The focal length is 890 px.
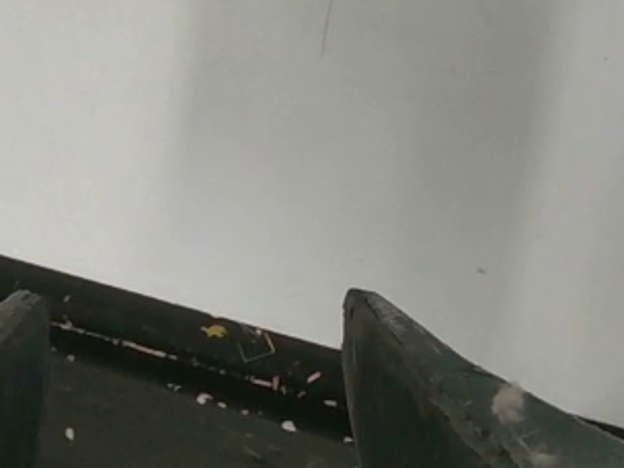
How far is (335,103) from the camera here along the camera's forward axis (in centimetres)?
28.1

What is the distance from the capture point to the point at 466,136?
271 mm

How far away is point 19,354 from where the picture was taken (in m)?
0.12

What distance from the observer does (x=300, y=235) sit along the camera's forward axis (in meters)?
0.29

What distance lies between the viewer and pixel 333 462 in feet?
0.99

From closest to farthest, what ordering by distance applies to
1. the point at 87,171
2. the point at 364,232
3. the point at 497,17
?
the point at 497,17, the point at 364,232, the point at 87,171

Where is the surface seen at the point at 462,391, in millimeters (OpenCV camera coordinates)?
(16, 17, 102)

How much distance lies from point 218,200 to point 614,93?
0.13 meters

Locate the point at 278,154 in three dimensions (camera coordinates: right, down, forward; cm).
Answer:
(-1.2, -2.6, 29.0)

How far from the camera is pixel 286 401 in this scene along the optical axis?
308mm

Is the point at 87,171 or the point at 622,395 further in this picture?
the point at 87,171

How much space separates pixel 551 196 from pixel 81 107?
6.36 inches

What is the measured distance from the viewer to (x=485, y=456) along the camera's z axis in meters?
0.08

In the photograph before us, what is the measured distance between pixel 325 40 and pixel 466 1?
0.04 meters

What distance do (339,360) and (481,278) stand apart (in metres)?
0.06

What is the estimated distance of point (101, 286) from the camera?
0.32m

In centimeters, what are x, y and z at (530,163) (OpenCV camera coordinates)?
(6.2, -2.1, 26.6)

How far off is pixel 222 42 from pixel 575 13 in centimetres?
10.8

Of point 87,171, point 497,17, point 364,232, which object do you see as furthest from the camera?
point 87,171

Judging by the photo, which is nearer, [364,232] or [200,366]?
[364,232]

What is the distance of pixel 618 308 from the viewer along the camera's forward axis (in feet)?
0.88

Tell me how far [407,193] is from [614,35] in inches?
2.88

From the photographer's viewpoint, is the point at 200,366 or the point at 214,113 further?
the point at 200,366
